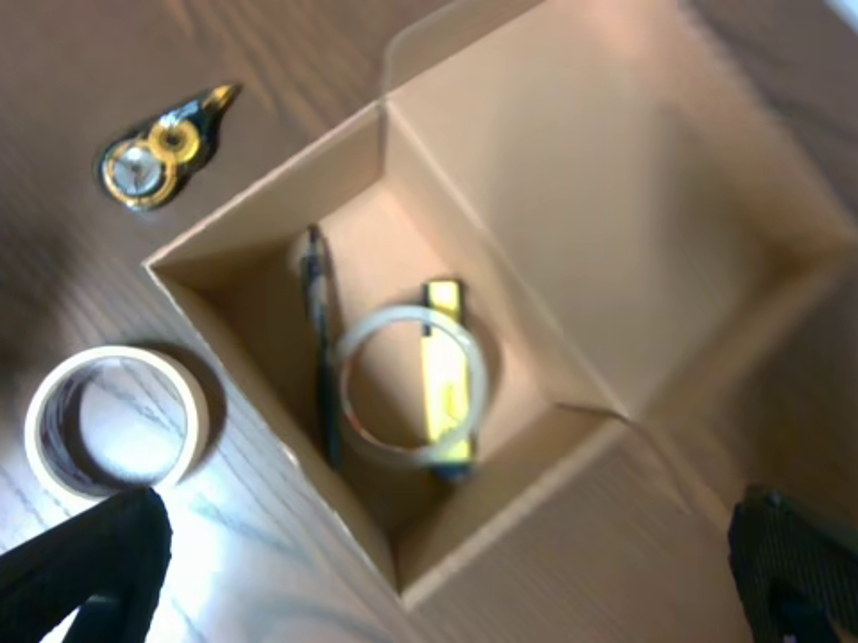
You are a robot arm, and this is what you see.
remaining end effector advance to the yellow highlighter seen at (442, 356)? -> 236 mm
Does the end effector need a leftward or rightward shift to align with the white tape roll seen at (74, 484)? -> Left
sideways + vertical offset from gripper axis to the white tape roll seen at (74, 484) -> 206 mm to the left / 145 mm down
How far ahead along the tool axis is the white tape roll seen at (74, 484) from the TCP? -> 179 mm
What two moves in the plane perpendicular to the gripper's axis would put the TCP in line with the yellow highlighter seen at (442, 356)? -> 2 mm to the left / 94 mm down
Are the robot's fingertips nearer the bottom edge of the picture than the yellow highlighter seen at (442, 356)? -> Yes
